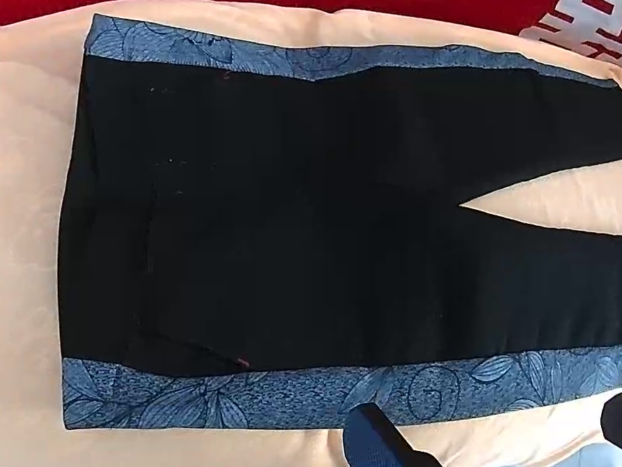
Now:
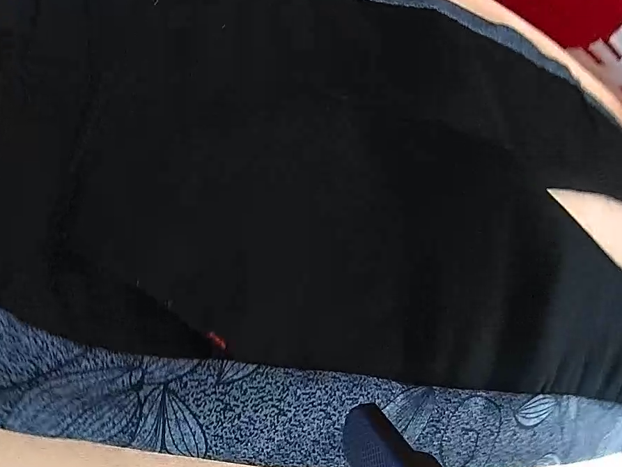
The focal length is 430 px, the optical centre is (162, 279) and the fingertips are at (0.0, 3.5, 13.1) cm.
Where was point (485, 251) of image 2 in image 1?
[418, 266]
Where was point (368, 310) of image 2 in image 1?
[333, 327]
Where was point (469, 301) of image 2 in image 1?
[409, 305]
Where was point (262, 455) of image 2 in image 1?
[281, 422]
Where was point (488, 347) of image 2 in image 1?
[431, 332]
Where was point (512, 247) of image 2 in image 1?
[443, 257]
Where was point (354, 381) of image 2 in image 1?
[331, 371]
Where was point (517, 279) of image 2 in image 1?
[451, 279]
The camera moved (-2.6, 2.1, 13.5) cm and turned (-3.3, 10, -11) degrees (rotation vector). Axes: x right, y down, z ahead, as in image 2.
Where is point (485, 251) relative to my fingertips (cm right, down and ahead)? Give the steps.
Same point in image 1: (418, 266)
Lens distortion: too large to triangulate
Depth by eye ≈ 18.2 cm
Right of the camera ≈ 17.3 cm
Down from the camera ≈ -1.5 cm
Offset = (right, down, depth) − fingertips = (17.3, -1.5, 18.2) − (0.0, 3.5, 13.1) = (17.3, -5.0, 5.1) cm
Would closing now pinch that exact spot? no
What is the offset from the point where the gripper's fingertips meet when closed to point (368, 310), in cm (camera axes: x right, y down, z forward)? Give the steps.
Same point in image 1: (333, 327)
Lens distortion: large, but it has little effect on this depth
With the camera's turn undone = (333, 327) rotated by (3.3, -10, 11) degrees = (241, 323)
Shift in x = 241 − 368 = -127 px
Pixels from centre = 241 − 162 = 79 px
Depth = (focal length × move right − pixels from centre × move ahead) ÷ shift = (430 × (-2.6) − 79 × 13.5) ÷ (-127) = (-1118 − 1066.5) ÷ (-127) = -2184.5 ÷ (-127) = 17.2 cm
Right of the camera ≈ 9.0 cm
Down from the camera ≈ 1.3 cm
Offset = (right, down, depth) − fingertips = (9.0, 1.3, 17.2) − (0.0, 3.5, 13.1) = (9.0, -2.2, 4.1) cm
Would closing now pinch that exact spot? no
